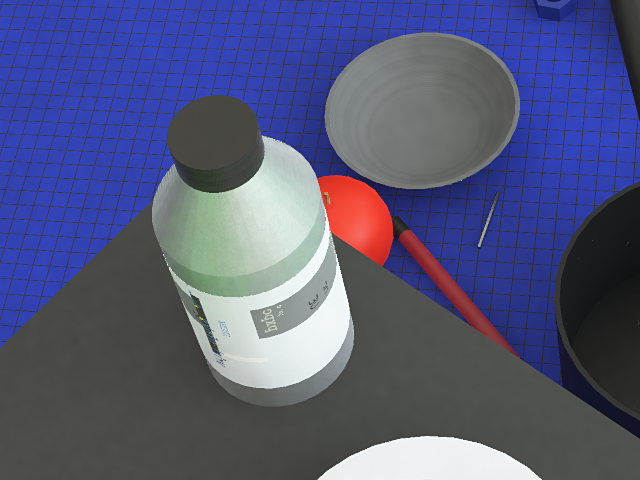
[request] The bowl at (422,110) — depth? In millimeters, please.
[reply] 1116 mm.
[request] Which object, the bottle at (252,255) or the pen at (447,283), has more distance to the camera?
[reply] The pen.
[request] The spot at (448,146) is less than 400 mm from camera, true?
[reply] Nope.
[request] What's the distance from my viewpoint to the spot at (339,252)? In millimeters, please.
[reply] 674 mm.
